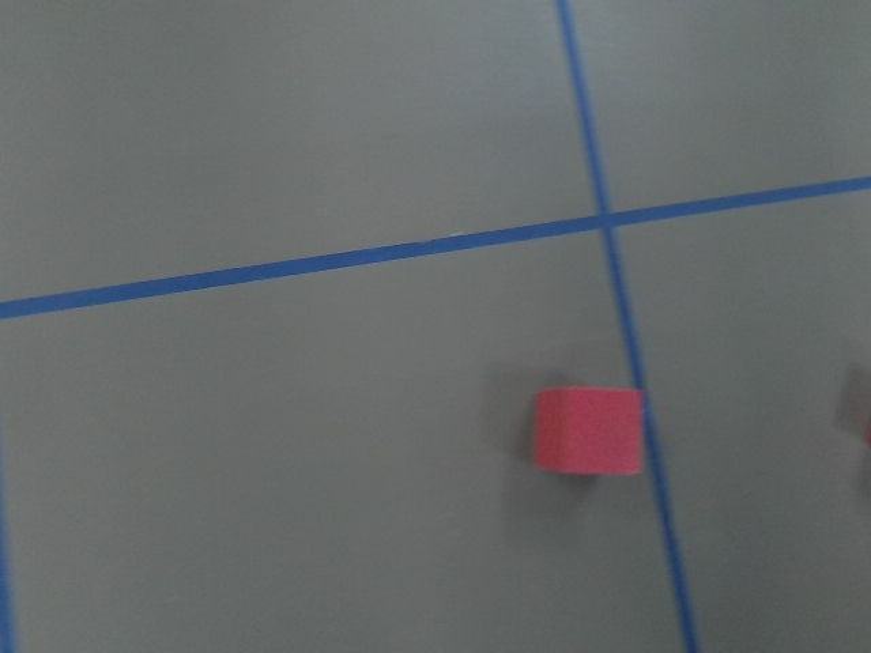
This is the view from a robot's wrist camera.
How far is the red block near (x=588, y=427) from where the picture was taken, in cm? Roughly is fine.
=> 38 centimeters
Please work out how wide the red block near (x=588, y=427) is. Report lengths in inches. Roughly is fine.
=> 3 inches
